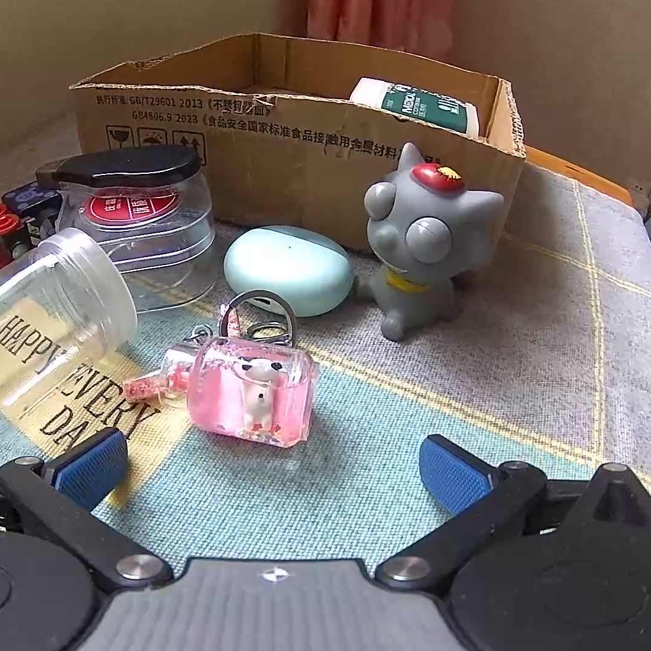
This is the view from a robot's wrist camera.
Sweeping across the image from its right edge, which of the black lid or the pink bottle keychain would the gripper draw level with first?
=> the pink bottle keychain
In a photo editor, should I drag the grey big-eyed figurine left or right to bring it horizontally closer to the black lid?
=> left
